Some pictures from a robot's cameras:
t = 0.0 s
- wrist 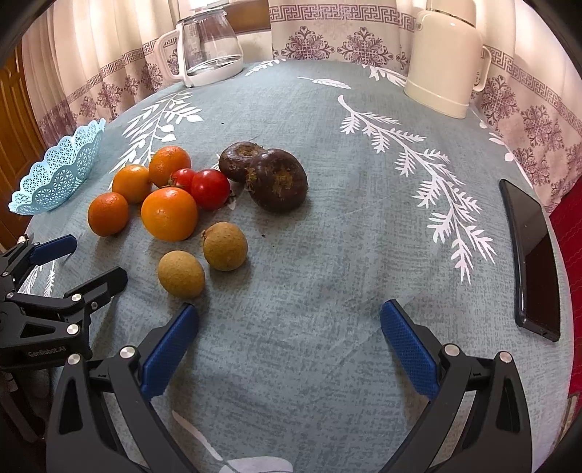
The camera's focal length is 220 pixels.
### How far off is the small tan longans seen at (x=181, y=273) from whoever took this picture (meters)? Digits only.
0.105

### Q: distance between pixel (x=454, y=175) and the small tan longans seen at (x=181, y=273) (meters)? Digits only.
0.238

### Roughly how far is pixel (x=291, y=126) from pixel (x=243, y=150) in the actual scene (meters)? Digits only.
0.088

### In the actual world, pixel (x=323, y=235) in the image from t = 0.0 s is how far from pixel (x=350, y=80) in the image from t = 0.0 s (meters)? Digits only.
0.338

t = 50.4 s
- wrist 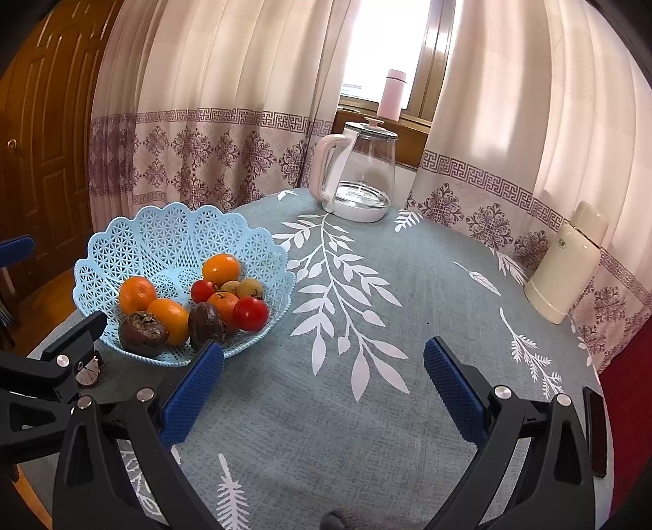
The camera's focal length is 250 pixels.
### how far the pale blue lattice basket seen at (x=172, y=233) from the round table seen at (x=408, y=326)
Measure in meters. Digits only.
0.305

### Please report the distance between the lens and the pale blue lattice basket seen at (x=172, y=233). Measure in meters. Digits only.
0.264

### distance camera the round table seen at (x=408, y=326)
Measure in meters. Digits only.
0.276

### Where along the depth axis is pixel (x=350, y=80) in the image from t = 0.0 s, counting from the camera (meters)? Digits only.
0.312

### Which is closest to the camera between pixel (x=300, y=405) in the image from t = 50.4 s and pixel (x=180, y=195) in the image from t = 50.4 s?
pixel (x=300, y=405) in the image from t = 50.4 s

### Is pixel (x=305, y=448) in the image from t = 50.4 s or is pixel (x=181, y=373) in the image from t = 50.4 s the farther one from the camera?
pixel (x=305, y=448) in the image from t = 50.4 s

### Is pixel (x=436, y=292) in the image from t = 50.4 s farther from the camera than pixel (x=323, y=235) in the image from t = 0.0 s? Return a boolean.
True

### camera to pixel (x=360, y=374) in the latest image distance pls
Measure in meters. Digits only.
0.213

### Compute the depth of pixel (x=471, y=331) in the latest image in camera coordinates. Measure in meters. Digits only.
0.284

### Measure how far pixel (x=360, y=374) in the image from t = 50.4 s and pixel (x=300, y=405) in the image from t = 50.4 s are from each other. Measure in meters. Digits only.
0.064

